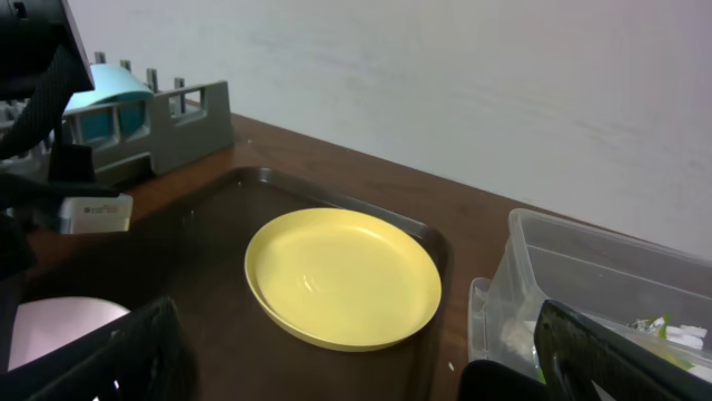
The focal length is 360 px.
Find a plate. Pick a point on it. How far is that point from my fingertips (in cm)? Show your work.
Where the fingertips would meet: pixel (351, 331), depth ≈ 9.5 cm
Plate: pixel (342, 274), depth ≈ 35.5 cm
Ahead = object depth - fingertip depth = 35.5 - 9.5 = 26.0 cm
Right of the fingertips ≈ -1.0 cm
Down from the fingertips ≈ 3.9 cm
Distance = sqrt(ahead^2 + right^2 + down^2) = sqrt(26.0^2 + (-1.0)^2 + 3.9^2) = 26.3 cm
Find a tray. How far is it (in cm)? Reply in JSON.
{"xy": [176, 256], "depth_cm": 33.7}
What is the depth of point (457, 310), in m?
0.348
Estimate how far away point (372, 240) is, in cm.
40.4
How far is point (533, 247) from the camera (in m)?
0.334
